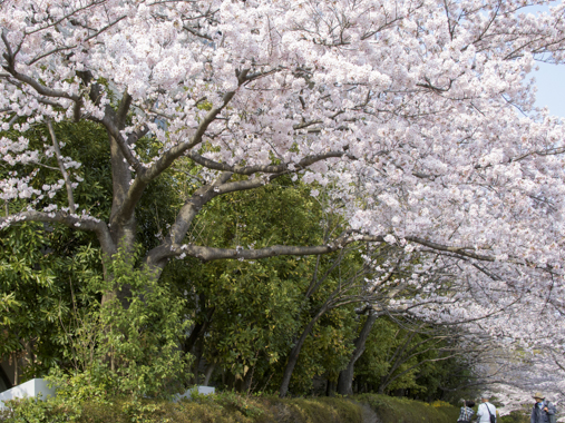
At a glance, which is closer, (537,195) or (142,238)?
(537,195)

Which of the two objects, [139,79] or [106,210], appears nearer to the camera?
[139,79]

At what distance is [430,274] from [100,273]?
24.3 ft

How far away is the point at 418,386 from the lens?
27826 mm

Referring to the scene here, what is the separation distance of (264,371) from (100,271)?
5793mm

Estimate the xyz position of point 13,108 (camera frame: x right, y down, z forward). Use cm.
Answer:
(-361, -138, 920)

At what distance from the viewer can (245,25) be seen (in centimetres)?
732

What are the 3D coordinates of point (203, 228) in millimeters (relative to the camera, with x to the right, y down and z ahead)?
(-1425, 310, 12567)

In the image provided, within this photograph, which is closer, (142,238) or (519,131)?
(519,131)

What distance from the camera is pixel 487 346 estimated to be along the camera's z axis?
23.0 m

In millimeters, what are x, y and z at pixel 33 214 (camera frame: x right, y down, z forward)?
(-3353, 40, 9301)

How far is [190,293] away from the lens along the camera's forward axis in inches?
519

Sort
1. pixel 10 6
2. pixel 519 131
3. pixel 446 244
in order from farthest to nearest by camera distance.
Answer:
pixel 446 244, pixel 519 131, pixel 10 6

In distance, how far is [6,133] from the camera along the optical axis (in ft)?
34.1

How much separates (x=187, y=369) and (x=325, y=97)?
595 centimetres

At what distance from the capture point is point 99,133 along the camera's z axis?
38.7 ft

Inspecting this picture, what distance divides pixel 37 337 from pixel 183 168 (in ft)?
12.8

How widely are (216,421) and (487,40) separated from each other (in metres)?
7.08

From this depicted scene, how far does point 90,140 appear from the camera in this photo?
1165cm

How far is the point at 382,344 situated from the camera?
20256mm

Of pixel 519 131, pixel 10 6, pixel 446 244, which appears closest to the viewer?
pixel 10 6

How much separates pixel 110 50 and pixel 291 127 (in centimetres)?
247

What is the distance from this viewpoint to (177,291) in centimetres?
1252
